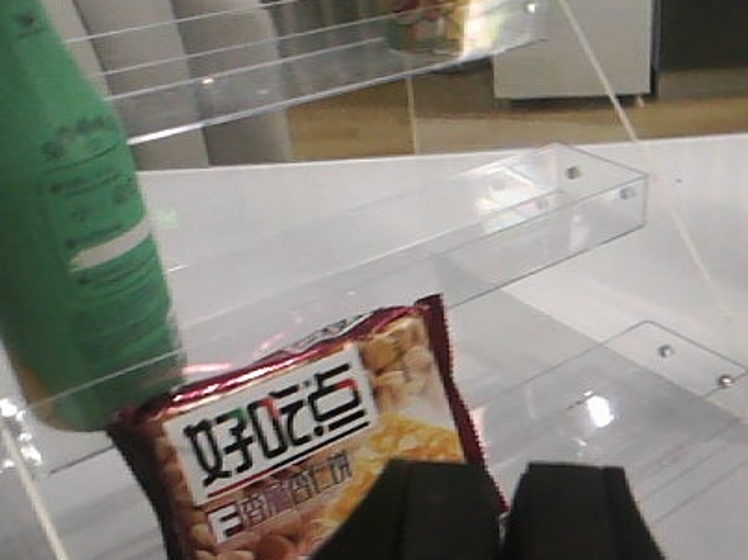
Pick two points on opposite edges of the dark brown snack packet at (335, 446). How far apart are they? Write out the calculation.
True size ≈ 13.3 cm
Opposite edges: (160, 524), (457, 392)
Size in pixels = sqrt((457 - 160)^2 + (524 - 392)^2) = 325 px
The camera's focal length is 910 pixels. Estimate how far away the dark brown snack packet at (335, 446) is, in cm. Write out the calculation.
Distance from the camera = focal length * true size / size in pixels = 910 * 13.3 / 325 = 37.2 cm
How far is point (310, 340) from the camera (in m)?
0.38
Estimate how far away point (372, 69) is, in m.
0.47
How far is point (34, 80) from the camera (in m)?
0.31
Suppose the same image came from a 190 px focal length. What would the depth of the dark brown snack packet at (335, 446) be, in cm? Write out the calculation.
Distance from the camera = focal length * true size / size in pixels = 190 * 13.3 / 325 = 7.8 cm
